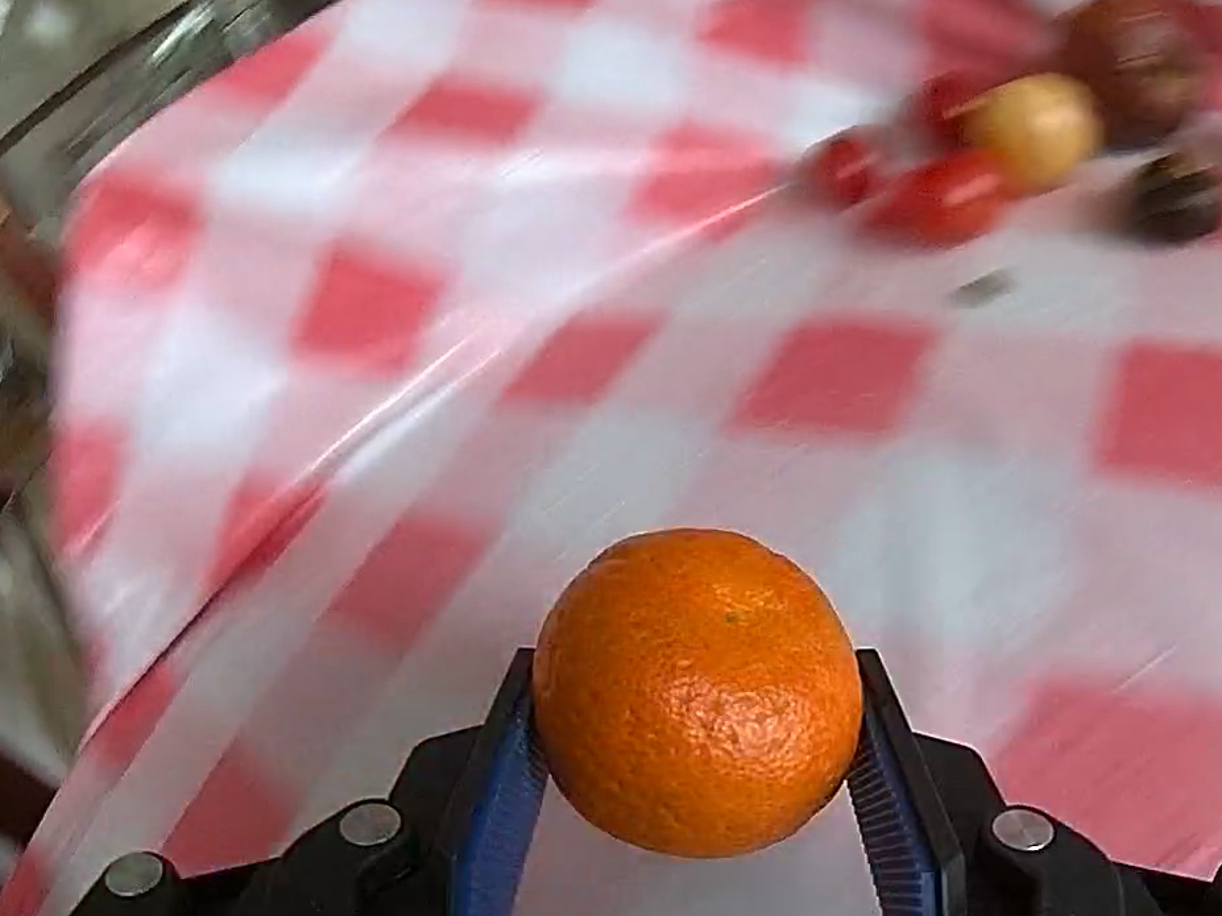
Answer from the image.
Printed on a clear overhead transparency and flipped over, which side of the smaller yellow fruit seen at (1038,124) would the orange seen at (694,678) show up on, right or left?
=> Right
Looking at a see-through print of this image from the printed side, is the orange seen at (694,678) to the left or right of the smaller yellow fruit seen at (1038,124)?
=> Left
